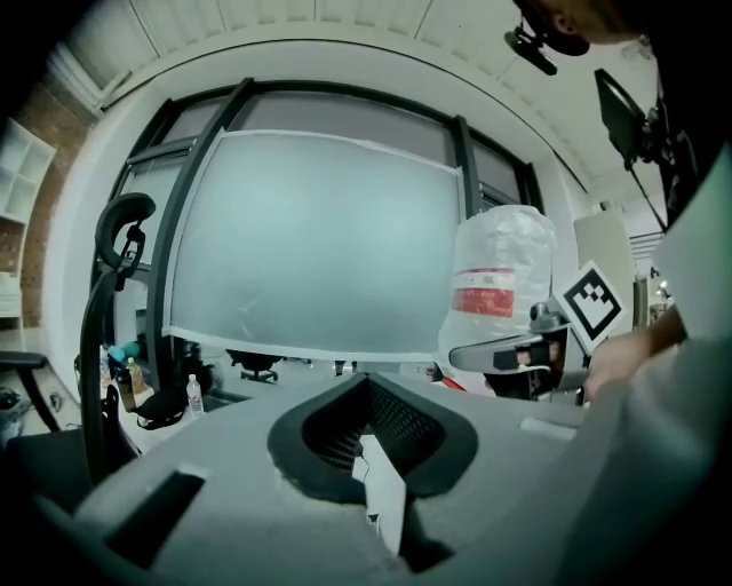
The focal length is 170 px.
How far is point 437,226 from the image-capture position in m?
0.947

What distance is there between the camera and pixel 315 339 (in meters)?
0.791

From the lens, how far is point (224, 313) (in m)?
0.708

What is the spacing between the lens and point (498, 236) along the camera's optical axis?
0.314 metres

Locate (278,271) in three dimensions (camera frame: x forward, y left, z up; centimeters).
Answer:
(76.9, 42.1, 8.4)

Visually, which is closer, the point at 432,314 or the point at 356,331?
the point at 356,331

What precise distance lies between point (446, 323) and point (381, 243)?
1.852ft

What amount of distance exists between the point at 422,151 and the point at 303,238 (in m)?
1.024

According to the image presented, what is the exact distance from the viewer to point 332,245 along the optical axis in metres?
0.823

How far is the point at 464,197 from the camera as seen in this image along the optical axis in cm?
94.8

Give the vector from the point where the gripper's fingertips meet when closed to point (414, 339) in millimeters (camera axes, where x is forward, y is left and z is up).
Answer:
(781, -251, -216)

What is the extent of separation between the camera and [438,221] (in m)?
0.950

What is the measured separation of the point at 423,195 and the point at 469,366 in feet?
3.402

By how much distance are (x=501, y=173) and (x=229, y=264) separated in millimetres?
2234

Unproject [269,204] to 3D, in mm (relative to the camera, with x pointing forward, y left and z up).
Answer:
(765, 499, 438)

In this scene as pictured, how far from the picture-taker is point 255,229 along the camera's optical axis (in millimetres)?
750

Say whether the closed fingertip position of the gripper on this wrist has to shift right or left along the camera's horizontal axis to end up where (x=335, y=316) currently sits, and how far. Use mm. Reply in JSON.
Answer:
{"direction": "left", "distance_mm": 157}

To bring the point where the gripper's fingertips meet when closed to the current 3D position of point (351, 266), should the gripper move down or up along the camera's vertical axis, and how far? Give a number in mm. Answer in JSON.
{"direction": "up", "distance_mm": 168}

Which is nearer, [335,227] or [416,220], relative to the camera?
[335,227]

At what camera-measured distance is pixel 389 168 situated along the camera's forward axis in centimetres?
89.9

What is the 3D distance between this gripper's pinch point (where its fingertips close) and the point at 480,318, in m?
0.326

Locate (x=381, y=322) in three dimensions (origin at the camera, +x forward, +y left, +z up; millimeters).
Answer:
(858, -75, -166)

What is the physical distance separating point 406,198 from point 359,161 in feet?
1.144

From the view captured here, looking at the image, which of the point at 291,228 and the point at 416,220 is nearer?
the point at 291,228

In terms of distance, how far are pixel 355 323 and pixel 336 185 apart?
72.8 cm
